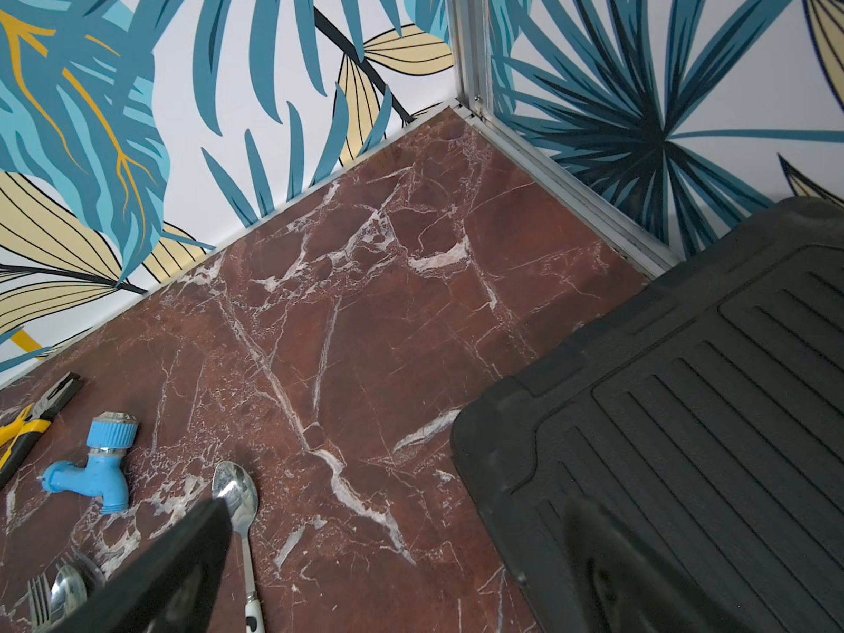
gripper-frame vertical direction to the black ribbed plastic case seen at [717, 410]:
down
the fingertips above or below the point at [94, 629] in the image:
above
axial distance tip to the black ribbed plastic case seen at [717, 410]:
8.0 cm
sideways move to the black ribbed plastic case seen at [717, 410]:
16.4 cm right
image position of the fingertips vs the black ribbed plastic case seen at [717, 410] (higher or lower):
lower
